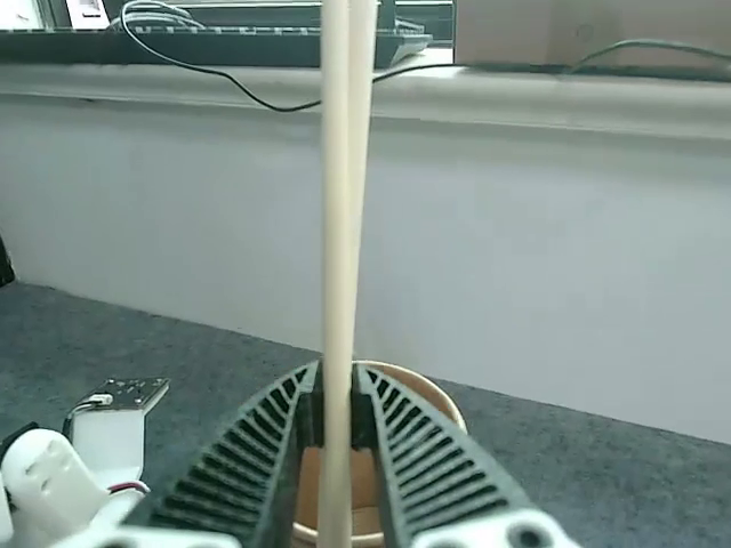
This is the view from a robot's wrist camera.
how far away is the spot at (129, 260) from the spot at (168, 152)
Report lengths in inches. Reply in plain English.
6.2 inches or so.
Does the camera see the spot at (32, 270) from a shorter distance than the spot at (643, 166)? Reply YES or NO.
NO.
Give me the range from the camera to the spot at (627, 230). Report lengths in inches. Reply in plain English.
It's roughly 14.1 inches from the lens.
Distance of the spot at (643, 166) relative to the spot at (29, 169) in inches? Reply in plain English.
Straight line: 24.4 inches.
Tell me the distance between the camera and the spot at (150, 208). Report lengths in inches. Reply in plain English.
Approximately 21.1 inches.
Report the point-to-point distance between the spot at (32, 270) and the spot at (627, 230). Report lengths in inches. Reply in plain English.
27.0 inches or so.
